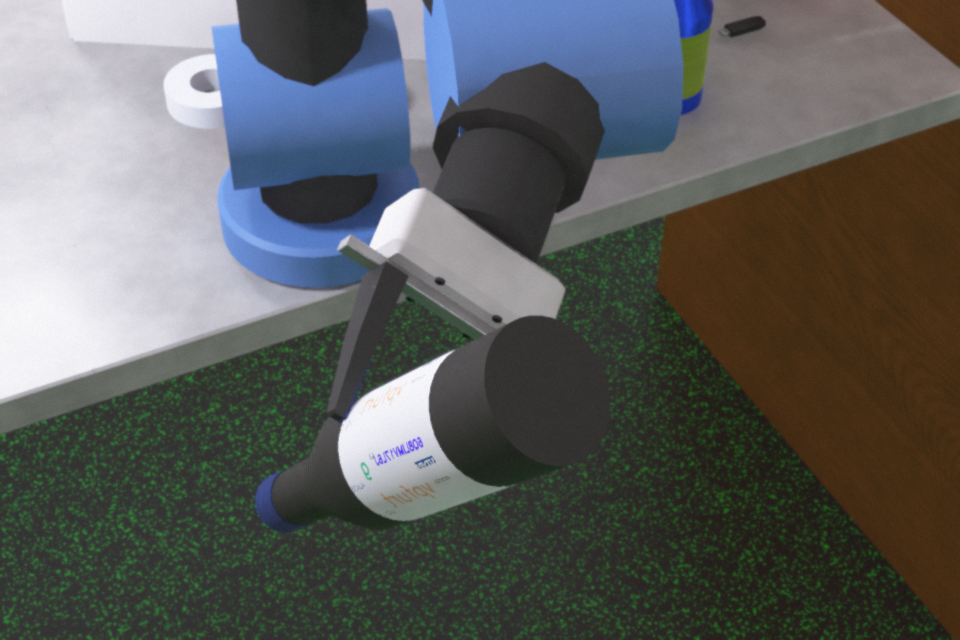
the depth at the spot at pixel x=446, y=87? A rough figure will do.

Maybe 77 centimetres.

From the camera, how far is the plug at pixel x=743, y=26? A rough figure will do.

123 centimetres.

Compute the norm of the vector from the bottle at pixel x=451, y=431 to the plug at pixel x=743, y=26. A rough figure will do.

Just about 74 centimetres.

Give me the direct distance from the spot at pixel x=658, y=589 to the spot at pixel x=210, y=383. A rough figure will do.

Roughly 74 centimetres in a straight line.

What margin of depth does the spot at pixel x=695, y=95 have over the bottle at pixel x=451, y=431? A rough figure will do.

The spot at pixel x=695, y=95 is farther by 56 centimetres.

Measure how far the spot at pixel x=18, y=604 and the spot at pixel x=252, y=142 are from each other. A rough figure will do.

Roughly 121 centimetres.

I'm trying to figure out if the spot at pixel x=210, y=383 or the spot at pixel x=252, y=142 is closer to the camera. Which?

It looks like the spot at pixel x=252, y=142 is nearer.

